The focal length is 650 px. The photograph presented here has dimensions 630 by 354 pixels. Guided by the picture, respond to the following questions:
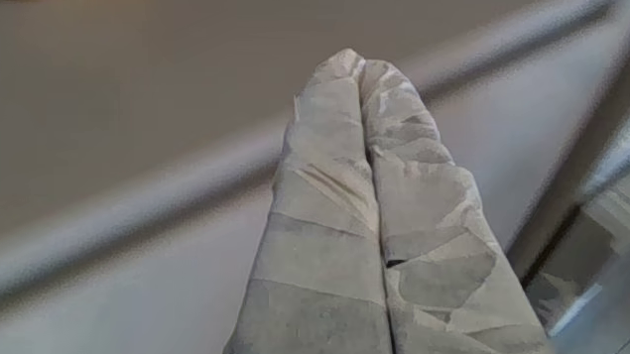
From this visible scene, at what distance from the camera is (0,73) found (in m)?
0.31

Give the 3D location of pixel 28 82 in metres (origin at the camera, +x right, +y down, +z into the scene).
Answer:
(-0.141, -0.046, 0.309)

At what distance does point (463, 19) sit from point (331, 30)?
0.08 m

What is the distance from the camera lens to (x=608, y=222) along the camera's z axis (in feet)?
2.21

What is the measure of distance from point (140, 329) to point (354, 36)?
188 millimetres

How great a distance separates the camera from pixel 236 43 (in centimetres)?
34.3

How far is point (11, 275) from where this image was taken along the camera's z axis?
24.3cm

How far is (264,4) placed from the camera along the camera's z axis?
0.37 m

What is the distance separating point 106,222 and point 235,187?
2.18 inches

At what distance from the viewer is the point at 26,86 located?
1.005 ft

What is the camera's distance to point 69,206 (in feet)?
0.86

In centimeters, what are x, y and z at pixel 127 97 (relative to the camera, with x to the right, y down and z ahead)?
(-9.1, -3.9, 30.9)

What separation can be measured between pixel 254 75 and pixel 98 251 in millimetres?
122

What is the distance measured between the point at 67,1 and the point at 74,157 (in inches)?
4.86

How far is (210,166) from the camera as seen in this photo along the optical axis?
0.28 m

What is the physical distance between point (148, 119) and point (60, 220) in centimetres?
6.6

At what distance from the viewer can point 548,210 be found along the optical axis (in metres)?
0.66

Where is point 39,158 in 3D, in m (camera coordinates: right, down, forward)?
(-0.120, -0.008, 0.278)
